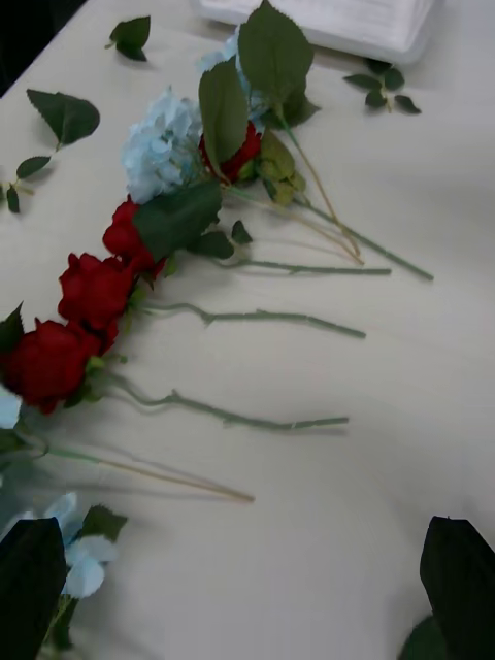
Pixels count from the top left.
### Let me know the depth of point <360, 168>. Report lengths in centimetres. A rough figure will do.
about 53 centimetres

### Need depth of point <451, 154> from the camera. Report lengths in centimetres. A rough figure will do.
about 55 centimetres

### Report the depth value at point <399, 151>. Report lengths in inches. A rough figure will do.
about 22 inches

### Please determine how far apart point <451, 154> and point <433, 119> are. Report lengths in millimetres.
about 70 millimetres

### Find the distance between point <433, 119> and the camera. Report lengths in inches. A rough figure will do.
about 23 inches

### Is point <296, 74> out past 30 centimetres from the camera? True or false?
true

